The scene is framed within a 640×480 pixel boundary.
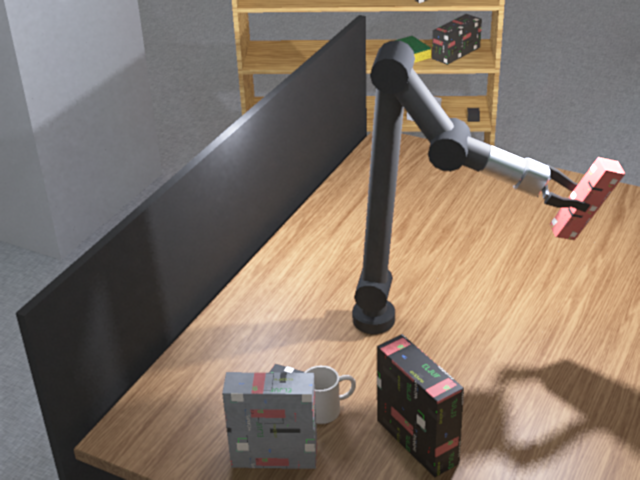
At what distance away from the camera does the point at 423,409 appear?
187.7 cm

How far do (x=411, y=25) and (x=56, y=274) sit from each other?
228.1 centimetres

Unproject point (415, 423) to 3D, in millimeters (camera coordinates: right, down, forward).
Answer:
(173, 333, 1922)

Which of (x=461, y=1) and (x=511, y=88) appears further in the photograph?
(x=511, y=88)

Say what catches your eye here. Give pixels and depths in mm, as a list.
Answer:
- box (588, 194): 1975 mm

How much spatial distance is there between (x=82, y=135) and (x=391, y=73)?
1.846 metres

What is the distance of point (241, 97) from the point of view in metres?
3.341

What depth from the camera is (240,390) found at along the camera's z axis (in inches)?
73.47

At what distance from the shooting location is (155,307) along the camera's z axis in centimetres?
222.6

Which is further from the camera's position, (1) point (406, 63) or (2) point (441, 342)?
(2) point (441, 342)

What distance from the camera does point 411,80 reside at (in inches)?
75.47

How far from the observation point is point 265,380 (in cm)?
188.5

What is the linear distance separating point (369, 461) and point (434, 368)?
230 mm

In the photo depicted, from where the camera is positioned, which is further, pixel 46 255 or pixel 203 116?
pixel 203 116

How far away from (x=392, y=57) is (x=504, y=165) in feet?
0.948

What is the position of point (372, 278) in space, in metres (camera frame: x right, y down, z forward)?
(0.109, 0.080, 2.198)

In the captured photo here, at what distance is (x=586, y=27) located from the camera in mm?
4919

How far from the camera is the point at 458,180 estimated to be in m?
2.748
